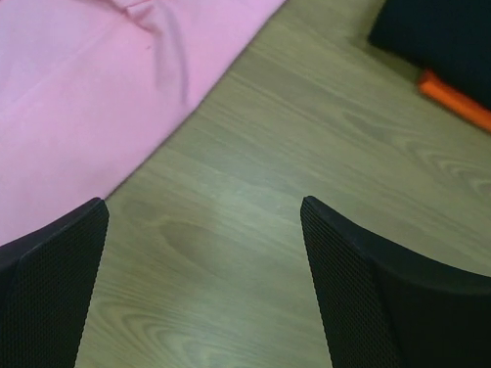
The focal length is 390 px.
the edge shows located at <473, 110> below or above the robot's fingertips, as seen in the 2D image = Above.
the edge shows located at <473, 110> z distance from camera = 31 cm.
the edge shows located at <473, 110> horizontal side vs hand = Right.
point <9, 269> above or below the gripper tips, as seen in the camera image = Below.
